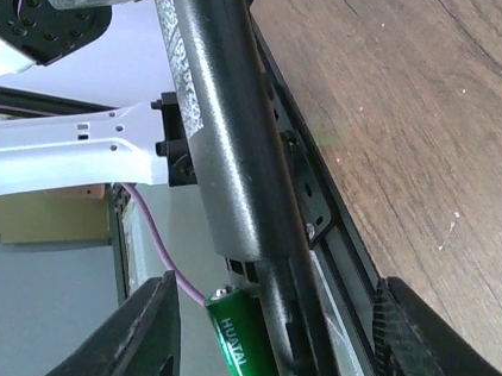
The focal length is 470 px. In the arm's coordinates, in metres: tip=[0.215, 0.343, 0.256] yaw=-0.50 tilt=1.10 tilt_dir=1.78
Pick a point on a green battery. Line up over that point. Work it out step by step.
Green battery: at (233, 312)
Spot straight below the gripper: (295, 304)
Gap right in the picture ≈ -0.011 m
Gap up in the picture ≈ -0.003 m
Picture right, in the arm's axes = (cos(yaw), sin(yaw)) = (cos(-0.50), sin(-0.50)) = (0.878, -0.479)
Picture up, in the arm's axes = (-sin(yaw), cos(yaw)) = (0.479, 0.878)
Move = gap right * picture right + gap up * picture up = -0.011 * (0.878, -0.479) + (-0.003) * (0.479, 0.878) = (-0.011, 0.003) m
New position = tip + move = (0.215, 0.343) + (-0.011, 0.003) = (0.204, 0.346) m
Distance to move = sqrt((-0.011)^2 + 0.003^2) = 0.011 m
Lined up before the move (within 0.02 m)? 0.011 < 0.02, so yes
